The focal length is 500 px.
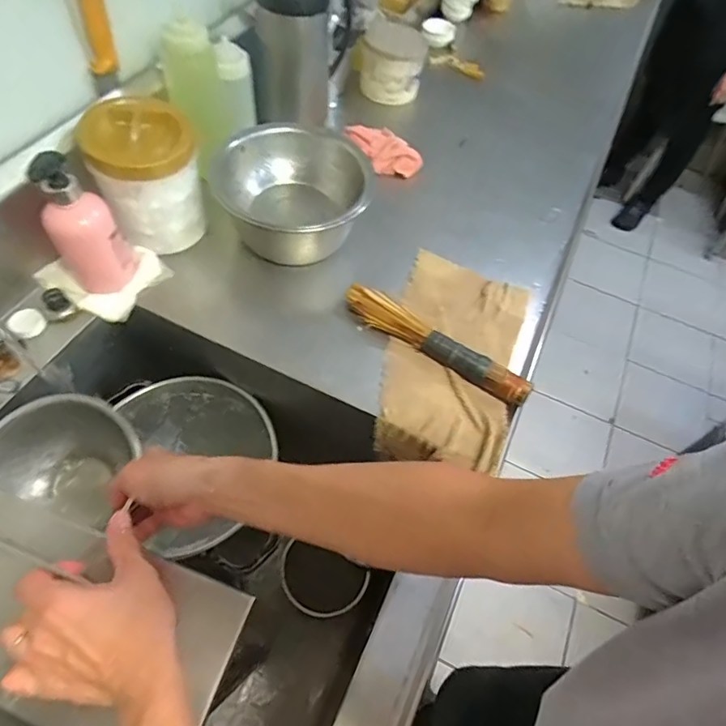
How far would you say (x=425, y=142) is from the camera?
1119 millimetres

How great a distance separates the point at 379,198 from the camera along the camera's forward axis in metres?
0.96

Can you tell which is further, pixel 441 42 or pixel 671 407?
pixel 671 407

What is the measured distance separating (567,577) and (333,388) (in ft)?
1.28

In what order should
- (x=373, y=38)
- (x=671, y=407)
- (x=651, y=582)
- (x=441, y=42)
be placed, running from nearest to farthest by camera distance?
(x=651, y=582)
(x=373, y=38)
(x=441, y=42)
(x=671, y=407)

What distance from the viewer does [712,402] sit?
180.1cm

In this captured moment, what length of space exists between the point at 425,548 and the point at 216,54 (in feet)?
2.57

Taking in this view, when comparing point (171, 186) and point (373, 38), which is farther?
point (373, 38)

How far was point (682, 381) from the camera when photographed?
1840 mm

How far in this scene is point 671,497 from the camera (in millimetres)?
280

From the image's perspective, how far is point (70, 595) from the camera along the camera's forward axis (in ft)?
1.17

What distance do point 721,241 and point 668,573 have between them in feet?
8.58

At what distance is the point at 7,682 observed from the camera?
1.175 feet

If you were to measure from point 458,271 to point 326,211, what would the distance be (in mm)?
235

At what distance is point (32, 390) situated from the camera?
1.966ft

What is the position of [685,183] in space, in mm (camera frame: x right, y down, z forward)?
(1532, -852, 2367)

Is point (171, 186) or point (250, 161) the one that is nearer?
point (171, 186)

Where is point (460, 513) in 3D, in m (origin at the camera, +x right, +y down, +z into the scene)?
(0.076, 0.117, 0.387)

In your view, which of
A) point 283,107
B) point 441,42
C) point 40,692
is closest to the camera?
point 40,692

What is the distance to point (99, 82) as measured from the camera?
0.70 meters

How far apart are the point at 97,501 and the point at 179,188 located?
0.42 meters

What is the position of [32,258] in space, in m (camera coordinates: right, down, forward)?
(-0.476, -0.151, 0.717)

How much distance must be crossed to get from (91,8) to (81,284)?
0.35m
